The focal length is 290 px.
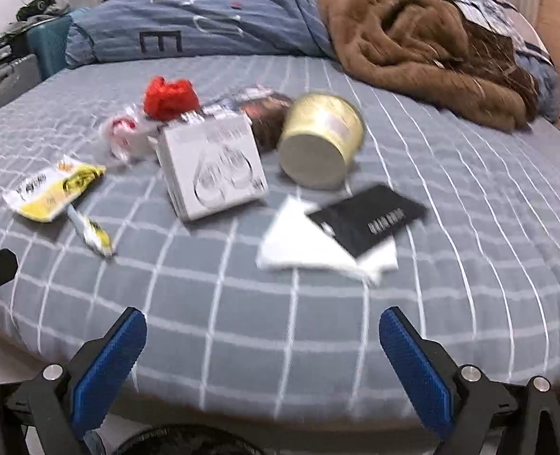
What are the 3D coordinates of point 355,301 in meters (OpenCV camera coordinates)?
(0.051, 0.049, 0.188)

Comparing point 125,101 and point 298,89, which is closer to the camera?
point 125,101

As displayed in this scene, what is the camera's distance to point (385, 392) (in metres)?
0.17

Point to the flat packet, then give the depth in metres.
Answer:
[52,186], 0.238 metres

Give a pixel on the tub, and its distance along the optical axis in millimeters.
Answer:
[322,141], 240 millimeters

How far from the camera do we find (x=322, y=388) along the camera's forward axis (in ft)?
0.54

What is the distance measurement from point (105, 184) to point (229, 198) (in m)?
0.16

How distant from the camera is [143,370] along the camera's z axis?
16.4 cm

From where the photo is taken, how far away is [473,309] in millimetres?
186

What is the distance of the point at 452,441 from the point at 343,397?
140mm

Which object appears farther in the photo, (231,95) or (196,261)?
(231,95)

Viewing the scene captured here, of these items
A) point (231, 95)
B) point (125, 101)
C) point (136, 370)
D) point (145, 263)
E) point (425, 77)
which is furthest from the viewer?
point (425, 77)

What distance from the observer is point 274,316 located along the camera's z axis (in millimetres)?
179

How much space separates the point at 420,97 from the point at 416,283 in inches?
21.30

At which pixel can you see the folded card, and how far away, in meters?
[367, 219], 0.237 meters

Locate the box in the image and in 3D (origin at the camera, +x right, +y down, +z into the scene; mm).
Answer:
[213, 169], at (-49, -44, 213)

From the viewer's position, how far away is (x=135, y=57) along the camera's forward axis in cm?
77.8

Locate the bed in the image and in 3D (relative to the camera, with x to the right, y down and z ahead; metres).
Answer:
(353, 340), at (0.048, 0.073, 0.175)

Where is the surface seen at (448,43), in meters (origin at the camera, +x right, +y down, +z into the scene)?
(0.470, -0.502, 0.584)

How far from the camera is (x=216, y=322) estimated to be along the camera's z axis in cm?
17.5

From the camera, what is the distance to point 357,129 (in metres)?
0.27

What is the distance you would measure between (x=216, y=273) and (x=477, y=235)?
0.26m
